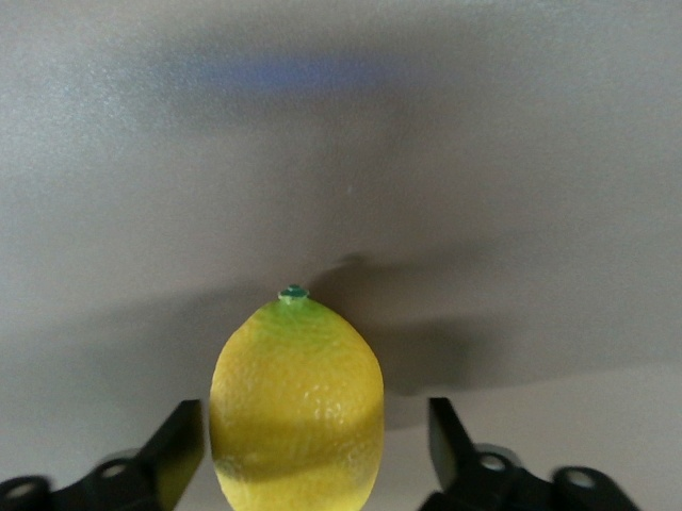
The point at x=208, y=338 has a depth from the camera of 18.4 cm.
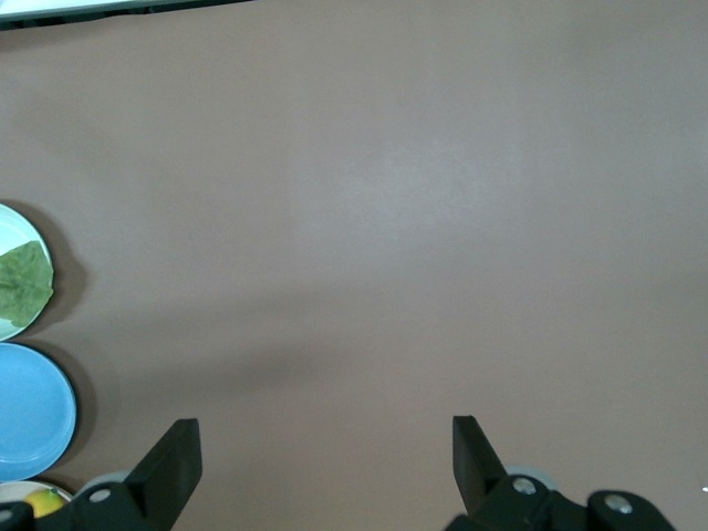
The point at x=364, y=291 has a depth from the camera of 63.1 cm.
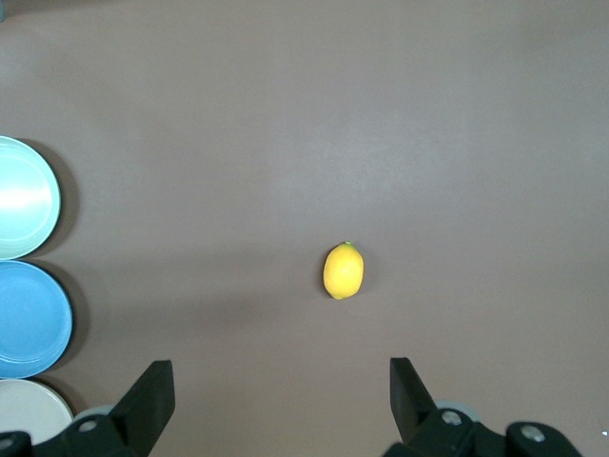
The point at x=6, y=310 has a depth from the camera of 62.1 cm.
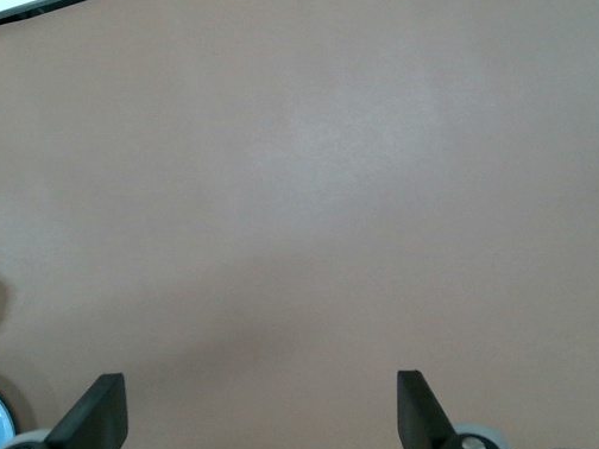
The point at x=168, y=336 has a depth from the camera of 64.8 cm.
